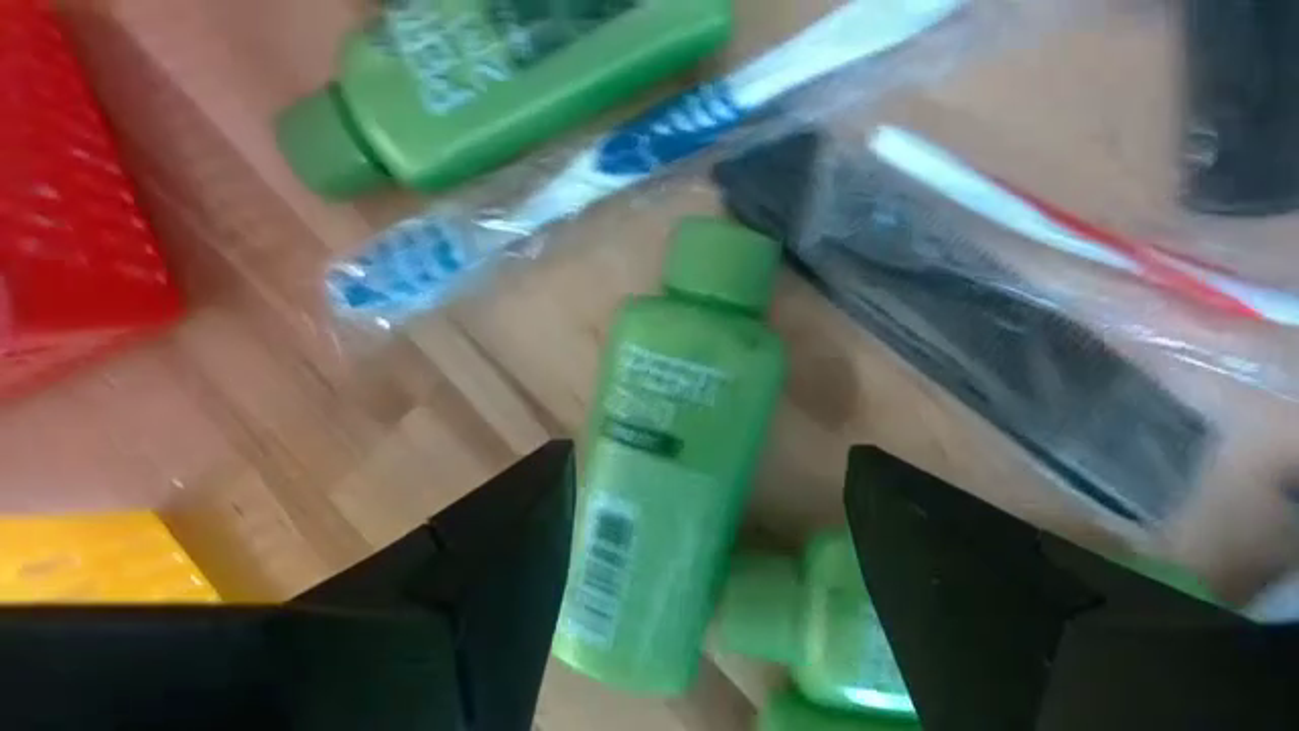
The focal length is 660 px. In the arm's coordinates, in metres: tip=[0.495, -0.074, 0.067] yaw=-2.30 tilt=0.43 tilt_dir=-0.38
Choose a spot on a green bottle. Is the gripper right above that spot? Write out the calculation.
Green bottle: at (668, 457)
Spot straight below the gripper: (718, 479)
Offset right in the picture: about -0.009 m
Offset up in the picture: about 0.004 m
Picture right, in the arm's axes = (cos(yaw), sin(yaw)) = (cos(-2.30), sin(-2.30)) = (-0.666, -0.746)
Picture up, in the arm's axes = (-sin(yaw), cos(yaw)) = (0.746, -0.666)
Move = offset right * picture right + offset up * picture up = -0.009 * (-0.666, -0.746) + 0.004 * (0.746, -0.666) = (0.009, 0.004) m
Target = tip + move = (0.495, -0.074) + (0.009, 0.004) = (0.504, -0.070) m
Length of the move = sqrt(0.009^2 + 0.004^2) = 0.010 m
Lined up (within 0.02 m)? 0.010 < 0.02, so yes
